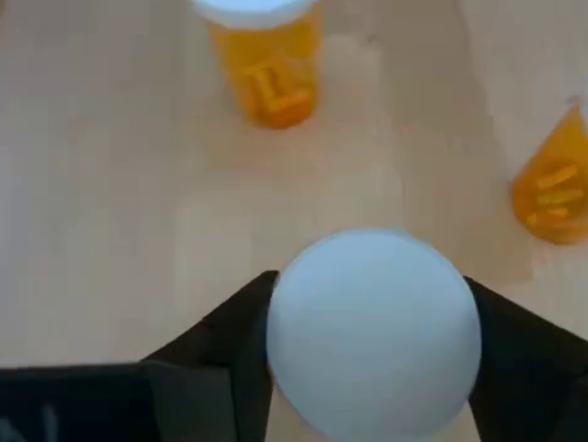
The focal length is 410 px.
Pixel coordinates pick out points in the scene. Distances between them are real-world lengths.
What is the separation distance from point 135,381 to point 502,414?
0.064m

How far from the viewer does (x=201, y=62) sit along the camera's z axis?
0.203m

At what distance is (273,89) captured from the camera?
16.5 centimetres

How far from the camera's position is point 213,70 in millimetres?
201

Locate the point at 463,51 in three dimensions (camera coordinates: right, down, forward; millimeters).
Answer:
(84, -84, 195)

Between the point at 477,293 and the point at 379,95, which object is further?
the point at 379,95

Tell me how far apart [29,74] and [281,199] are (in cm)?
14.0

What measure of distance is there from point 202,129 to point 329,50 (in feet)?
0.240

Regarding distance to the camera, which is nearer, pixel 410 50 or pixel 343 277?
pixel 343 277

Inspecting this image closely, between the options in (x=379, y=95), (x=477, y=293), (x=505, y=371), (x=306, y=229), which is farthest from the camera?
(x=379, y=95)

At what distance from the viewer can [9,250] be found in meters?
0.174

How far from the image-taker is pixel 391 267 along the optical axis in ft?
0.264

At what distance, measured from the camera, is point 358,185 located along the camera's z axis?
17.2cm

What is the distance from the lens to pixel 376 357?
0.076m

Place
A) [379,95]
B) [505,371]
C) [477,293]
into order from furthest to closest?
[379,95], [477,293], [505,371]

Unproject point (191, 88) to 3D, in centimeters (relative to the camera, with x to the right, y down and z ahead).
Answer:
(-4.7, -6.2, 19.8)

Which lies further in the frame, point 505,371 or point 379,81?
point 379,81

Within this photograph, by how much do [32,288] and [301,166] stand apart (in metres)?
0.116

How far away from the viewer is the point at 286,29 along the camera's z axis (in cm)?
13.7

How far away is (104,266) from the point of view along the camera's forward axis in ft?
0.551

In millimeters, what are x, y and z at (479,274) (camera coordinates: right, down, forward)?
(73, 21, 154)

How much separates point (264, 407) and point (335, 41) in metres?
0.181
